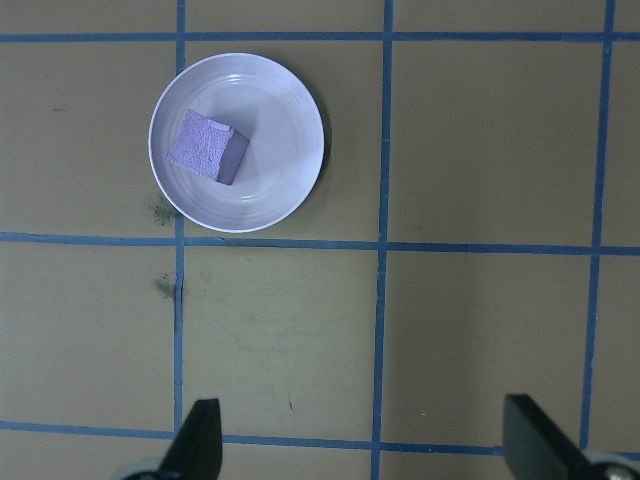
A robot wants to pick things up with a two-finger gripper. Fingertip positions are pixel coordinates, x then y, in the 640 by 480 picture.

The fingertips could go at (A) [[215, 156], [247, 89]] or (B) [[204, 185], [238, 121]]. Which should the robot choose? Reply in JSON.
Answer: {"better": "B", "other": "finger_hits_object"}

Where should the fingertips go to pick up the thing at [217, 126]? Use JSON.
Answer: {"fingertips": [[190, 182], [224, 113]]}

